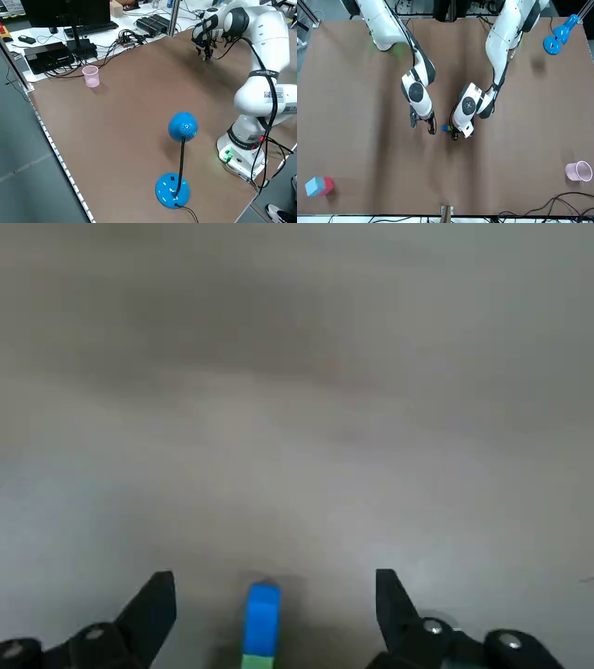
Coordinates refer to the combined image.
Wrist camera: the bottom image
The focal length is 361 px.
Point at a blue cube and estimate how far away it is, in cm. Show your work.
Position in the image: (261, 612)
Edge pixels: (246, 619), (278, 622)
Size in the image = √((278 - 246)² + (622 - 619)²) = 32 px
True size ≈ 1.9 cm
Depth = focal length × true size / size in the image = 361 × 1.9 / 32 = 21.4 cm
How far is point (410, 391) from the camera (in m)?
0.21
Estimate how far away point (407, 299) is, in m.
0.20
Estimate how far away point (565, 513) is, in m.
0.22
